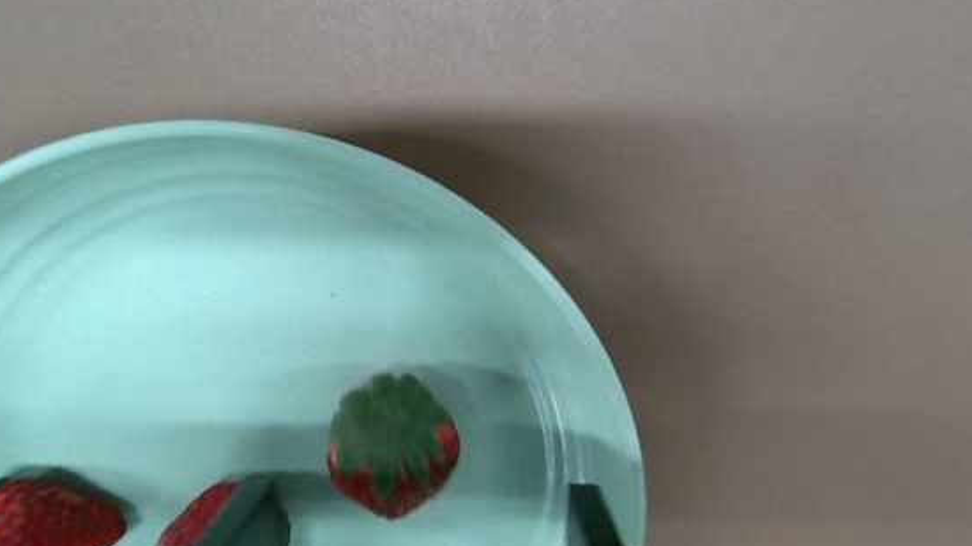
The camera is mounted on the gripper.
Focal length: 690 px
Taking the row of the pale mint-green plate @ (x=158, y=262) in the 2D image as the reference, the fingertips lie below it.
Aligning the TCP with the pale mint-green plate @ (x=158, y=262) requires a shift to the left.
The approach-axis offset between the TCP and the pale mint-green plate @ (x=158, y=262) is 1.1 cm.
